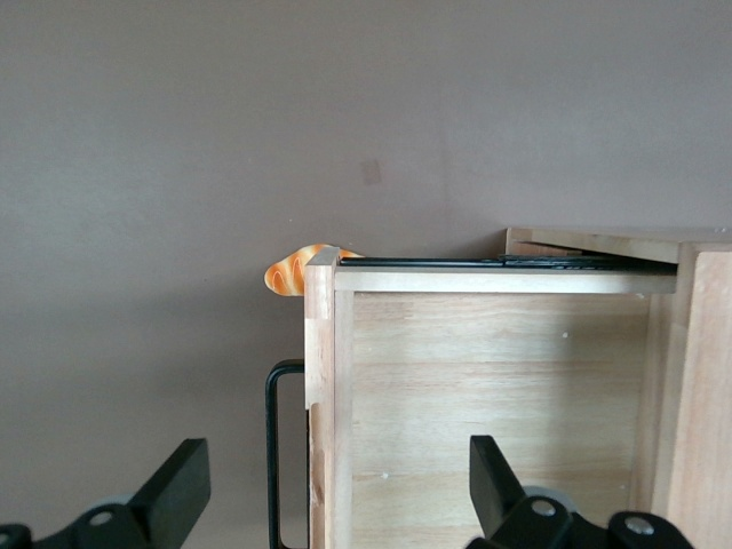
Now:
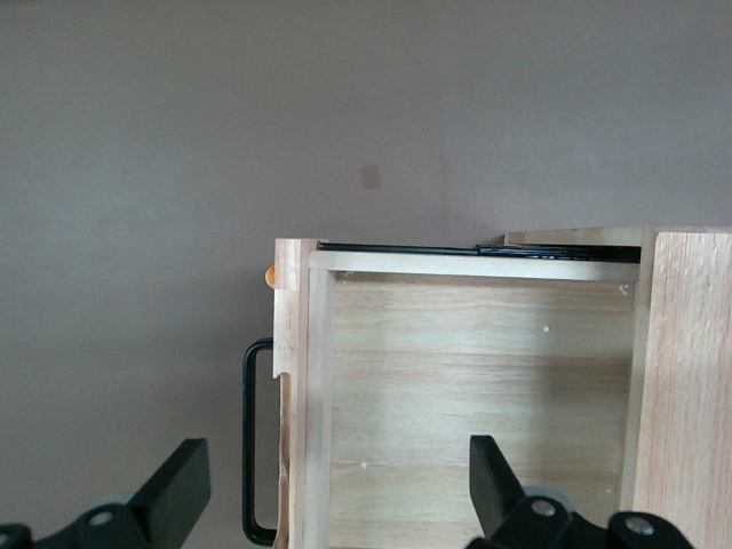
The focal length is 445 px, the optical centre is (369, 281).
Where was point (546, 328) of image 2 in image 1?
[565, 334]
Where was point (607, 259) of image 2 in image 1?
[632, 268]
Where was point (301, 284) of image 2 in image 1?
[331, 310]
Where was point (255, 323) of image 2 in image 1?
[255, 325]
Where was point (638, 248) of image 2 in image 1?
[674, 265]
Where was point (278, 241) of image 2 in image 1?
[307, 268]
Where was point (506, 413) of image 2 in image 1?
[525, 418]
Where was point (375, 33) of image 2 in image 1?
[372, 19]
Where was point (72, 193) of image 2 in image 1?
[49, 194]
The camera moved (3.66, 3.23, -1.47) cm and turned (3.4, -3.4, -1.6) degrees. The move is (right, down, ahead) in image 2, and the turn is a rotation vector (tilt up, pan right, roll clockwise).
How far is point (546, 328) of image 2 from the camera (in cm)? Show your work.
Match in image 1: (565, 334)
Lens distortion: small
With the camera's turn undone = (565, 334) rotated by (-3.4, 3.4, 1.6) degrees = (597, 369)
Parallax in x = 597 - 546 = 51 px
Pixels from centre = 597 - 369 = 228 px
Depth = (focal length * move right - pixels from centre * move ahead) / parallax = (445 * 3.66 - 228 * (-1.47)) / 51 = (1628.7 - (-335.16)) / 51 = 1963.86 / 51 = 38.5 cm
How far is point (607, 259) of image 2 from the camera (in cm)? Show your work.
Match in image 1: (632, 268)
Lens distortion: small
With the camera's turn undone = (632, 268) rotated by (-3.4, 3.4, 1.6) degrees = (669, 302)
Parallax in x = 669 - 607 = 62 px
Pixels from centre = 669 - 369 = 300 px
Depth = (focal length * move right - pixels from centre * move ahead) / parallax = (445 * 3.66 - 300 * (-1.47)) / 62 = (1628.7 - (-441)) / 62 = 2069.7 / 62 = 33.4 cm
